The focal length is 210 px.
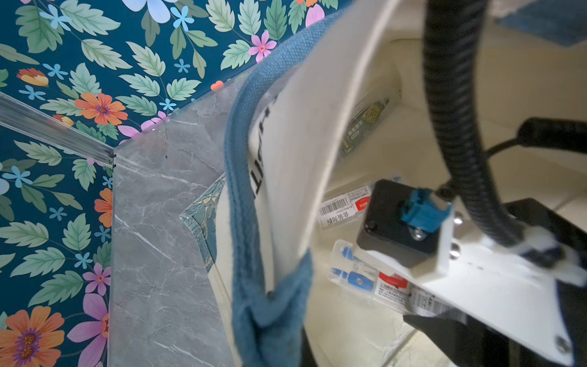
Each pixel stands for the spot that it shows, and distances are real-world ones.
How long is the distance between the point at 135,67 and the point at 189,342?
0.48 meters

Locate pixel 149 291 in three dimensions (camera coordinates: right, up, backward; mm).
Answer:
(-240, -178, -366)

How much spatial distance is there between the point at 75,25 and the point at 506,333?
1.890 ft

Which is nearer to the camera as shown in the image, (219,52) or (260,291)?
(260,291)

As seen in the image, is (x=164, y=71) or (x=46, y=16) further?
(x=164, y=71)

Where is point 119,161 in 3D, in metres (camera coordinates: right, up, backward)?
(-0.404, 0.055, -0.506)

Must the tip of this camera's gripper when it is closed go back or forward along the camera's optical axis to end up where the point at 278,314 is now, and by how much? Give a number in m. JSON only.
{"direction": "back", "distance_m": 0.031}

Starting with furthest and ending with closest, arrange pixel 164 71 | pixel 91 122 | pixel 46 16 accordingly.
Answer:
pixel 91 122 → pixel 164 71 → pixel 46 16

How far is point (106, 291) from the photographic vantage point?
0.43 meters

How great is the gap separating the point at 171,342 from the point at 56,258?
0.28m

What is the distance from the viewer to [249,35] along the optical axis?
41.9 cm

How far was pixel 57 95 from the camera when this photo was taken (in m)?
0.40

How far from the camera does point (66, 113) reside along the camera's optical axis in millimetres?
433

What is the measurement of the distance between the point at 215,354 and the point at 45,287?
33.9 cm

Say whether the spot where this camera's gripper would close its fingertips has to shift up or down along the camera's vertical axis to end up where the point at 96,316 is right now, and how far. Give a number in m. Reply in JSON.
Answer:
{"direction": "down", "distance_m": 0.195}

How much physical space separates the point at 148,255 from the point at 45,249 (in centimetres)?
18.9

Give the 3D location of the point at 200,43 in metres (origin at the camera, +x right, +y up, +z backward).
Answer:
(-0.164, 0.262, -0.404)

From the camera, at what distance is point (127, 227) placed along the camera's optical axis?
1.414 ft

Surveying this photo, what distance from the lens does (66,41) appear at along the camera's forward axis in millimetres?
343

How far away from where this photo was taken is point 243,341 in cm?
6.3

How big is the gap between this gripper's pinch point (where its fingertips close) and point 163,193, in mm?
416

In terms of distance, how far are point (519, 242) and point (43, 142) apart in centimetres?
70.1

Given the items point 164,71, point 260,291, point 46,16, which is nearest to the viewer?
point 260,291

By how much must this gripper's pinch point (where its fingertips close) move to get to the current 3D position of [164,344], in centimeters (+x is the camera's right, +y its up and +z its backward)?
(-18.9, -18.8, -23.1)

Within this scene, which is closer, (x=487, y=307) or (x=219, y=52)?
(x=487, y=307)

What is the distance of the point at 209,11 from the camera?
0.37 metres

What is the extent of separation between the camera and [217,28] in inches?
15.55
